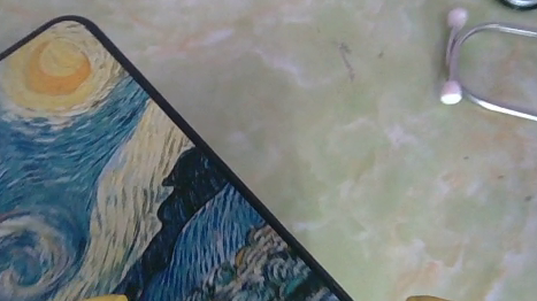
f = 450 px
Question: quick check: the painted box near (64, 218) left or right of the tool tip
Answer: I'd say left.

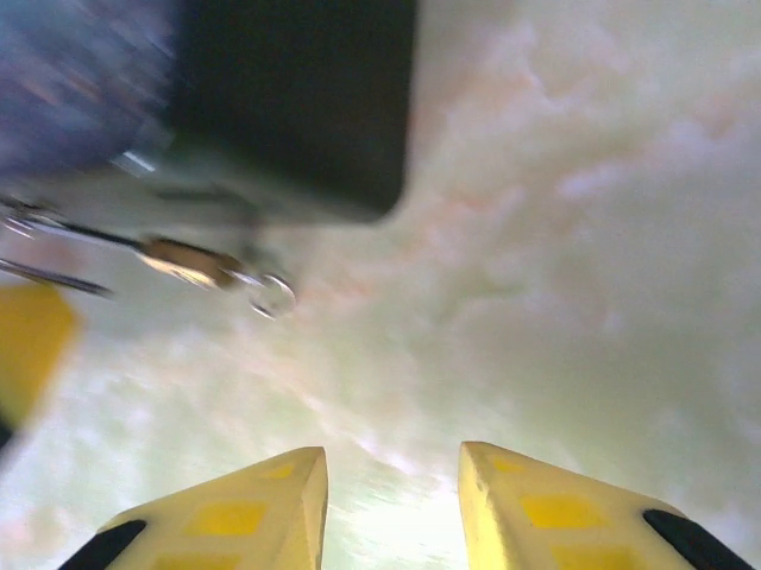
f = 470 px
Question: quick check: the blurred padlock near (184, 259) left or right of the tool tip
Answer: I'd say left.

